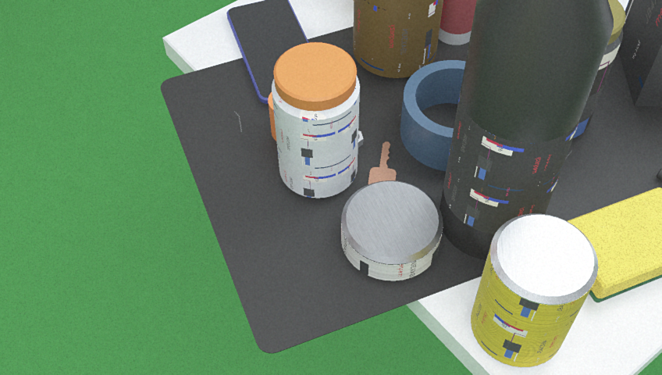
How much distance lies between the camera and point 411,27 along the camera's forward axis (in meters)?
0.733

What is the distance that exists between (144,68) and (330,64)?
1.168 meters

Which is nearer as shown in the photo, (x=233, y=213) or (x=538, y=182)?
(x=538, y=182)

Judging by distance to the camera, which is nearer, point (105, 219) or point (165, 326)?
point (165, 326)

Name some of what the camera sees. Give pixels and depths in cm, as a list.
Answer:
- key [382,168]: 71.8 cm
- can [391,230]: 63.8 cm

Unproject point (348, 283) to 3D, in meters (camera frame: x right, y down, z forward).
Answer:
(0.015, 0.081, 0.649)

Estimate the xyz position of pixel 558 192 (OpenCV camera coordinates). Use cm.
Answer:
(20.6, 0.5, 70.4)

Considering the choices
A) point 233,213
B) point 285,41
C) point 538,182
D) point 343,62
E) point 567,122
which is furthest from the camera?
point 285,41

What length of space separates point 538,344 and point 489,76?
20.1 cm

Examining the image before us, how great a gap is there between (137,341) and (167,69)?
648 millimetres

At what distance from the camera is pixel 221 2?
1832 millimetres

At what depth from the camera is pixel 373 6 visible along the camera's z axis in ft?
2.368

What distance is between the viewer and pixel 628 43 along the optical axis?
78.1 centimetres

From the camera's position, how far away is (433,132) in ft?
2.246

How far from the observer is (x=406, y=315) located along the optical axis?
1.336 meters

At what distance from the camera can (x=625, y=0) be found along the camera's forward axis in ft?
2.832

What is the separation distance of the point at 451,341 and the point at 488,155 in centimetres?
16.4

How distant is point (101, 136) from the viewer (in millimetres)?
1585
